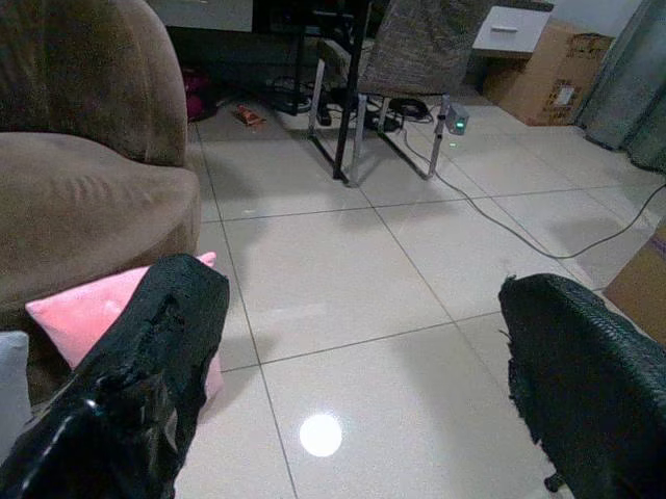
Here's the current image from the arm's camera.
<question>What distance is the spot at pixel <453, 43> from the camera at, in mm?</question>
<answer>approx. 1292 millimetres</answer>
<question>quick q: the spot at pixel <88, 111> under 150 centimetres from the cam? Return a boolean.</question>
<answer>true</answer>
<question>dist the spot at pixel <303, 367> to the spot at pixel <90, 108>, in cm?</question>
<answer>approx. 71.5 centimetres</answer>
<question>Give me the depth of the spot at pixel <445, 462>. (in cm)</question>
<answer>approx. 85.6 centimetres</answer>
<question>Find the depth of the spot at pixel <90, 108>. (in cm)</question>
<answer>approx. 87.1 centimetres</answer>
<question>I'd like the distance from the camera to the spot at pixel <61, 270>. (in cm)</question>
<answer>approx. 63.3 centimetres</answer>
